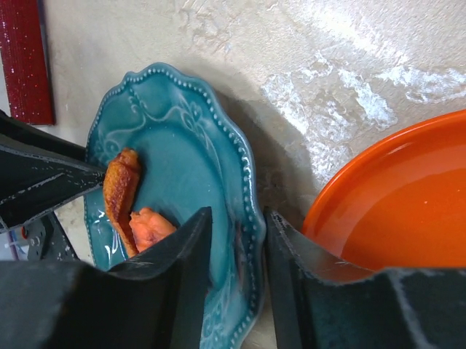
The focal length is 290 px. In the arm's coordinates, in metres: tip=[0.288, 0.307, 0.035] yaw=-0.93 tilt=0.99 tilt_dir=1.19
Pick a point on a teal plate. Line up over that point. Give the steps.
Teal plate: at (164, 113)
Where the gripper would land: (236, 213)
Error right in the image ≈ -0.060 m
Error up in the image ≈ 0.057 m
Image right, in the arm's axes = (cos(yaw), sin(yaw)) = (cos(-0.93), sin(-0.93)) = (0.598, -0.802)
Image up, in the arm's axes = (-sin(yaw), cos(yaw)) = (0.802, 0.598)
Move = error right × image right + error up × image up = -0.060 × (0.598, -0.802) + 0.057 × (0.802, 0.598) = (0.010, 0.082) m
New position = tip + move = (0.288, 0.307) + (0.010, 0.082) = (0.298, 0.389) m
Distance to move = √(0.010² + 0.082²) = 0.083 m
Lined up before moving (within 0.02 m)? 0.083 ≥ 0.02, so no
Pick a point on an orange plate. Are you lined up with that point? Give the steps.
Orange plate: at (392, 210)
Where the gripper would land: (236, 213)
Error right in the image ≈ 0.070 m
Error up in the image ≈ 0.007 m
Image right, in the arm's axes = (cos(yaw), sin(yaw)) = (cos(-0.93), sin(-0.93)) = (0.598, -0.802)
Image up, in the arm's axes = (-sin(yaw), cos(yaw)) = (0.802, 0.598)
Move = error right × image right + error up × image up = 0.070 × (0.598, -0.802) + 0.007 × (0.802, 0.598) = (0.047, -0.052) m
New position = tip + move = (0.288, 0.307) + (0.047, -0.052) = (0.335, 0.255) m
Distance to move = √(0.047² + (-0.052)²) = 0.070 m
Lined up (within 0.02 m)? 0.070 ≥ 0.02, so no
